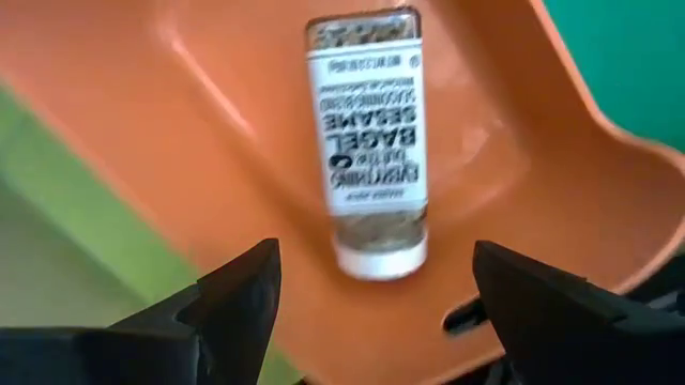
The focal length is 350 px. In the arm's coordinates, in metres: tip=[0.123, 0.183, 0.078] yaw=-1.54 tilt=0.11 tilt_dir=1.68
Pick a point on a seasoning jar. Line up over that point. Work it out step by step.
Seasoning jar: at (368, 150)
Going straight down, the gripper lands at: (381, 207)
Gap right in the image: about -0.006 m
Gap up in the image: about 0.023 m
Image right, in the arm's axes = (cos(yaw), sin(yaw)) = (cos(-1.54), sin(-1.54)) = (0.031, -1.000)
Image up, in the arm's axes = (-sin(yaw), cos(yaw)) = (1.000, 0.031)
Move = gap right * image right + gap up * image up = -0.006 * (0.031, -1.000) + 0.023 * (1.000, 0.031) = (0.023, 0.007) m
Goal = tip + move = (0.123, 0.183) + (0.023, 0.007) = (0.146, 0.190) m
Length of the move = sqrt(0.023^2 + 0.007^2) = 0.024 m
Lined up to begin with (within 0.02 m)? 0.024 >= 0.02, so no
